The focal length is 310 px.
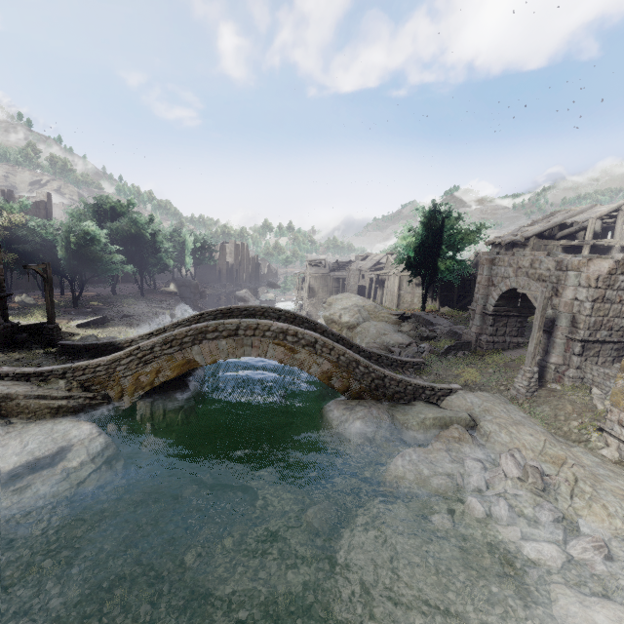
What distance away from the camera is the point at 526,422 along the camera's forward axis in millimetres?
12539

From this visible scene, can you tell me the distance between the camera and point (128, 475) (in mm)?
10812

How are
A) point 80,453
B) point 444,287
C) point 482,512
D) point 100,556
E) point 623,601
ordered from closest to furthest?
point 623,601, point 100,556, point 482,512, point 80,453, point 444,287

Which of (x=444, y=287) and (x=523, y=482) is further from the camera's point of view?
(x=444, y=287)

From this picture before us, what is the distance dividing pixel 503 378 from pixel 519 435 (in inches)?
189

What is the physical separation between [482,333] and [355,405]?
11.3 metres

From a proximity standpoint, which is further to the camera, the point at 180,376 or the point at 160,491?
the point at 180,376

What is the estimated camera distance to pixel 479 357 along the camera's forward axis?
19109 mm

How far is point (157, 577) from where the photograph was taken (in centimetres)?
766

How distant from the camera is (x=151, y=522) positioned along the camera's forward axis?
9.14 m

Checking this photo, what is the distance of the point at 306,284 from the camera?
257ft

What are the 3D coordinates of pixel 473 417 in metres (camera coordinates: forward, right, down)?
(13.42, 6.94, 4.55)

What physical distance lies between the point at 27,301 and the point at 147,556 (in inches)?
1181

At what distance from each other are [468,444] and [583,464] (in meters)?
3.31

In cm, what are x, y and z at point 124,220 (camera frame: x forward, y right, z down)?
(3831, -2305, -1119)

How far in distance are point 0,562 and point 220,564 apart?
17.3 feet

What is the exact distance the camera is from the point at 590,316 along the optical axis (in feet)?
45.3

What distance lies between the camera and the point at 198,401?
1595 centimetres

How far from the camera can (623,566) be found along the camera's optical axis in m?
7.28

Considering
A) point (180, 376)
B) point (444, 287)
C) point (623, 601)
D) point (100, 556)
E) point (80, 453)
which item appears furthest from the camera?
point (444, 287)

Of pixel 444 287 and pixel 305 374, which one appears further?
pixel 444 287

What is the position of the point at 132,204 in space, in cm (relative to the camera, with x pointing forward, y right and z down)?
(3903, -2250, -1348)

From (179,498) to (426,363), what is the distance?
50.3 ft
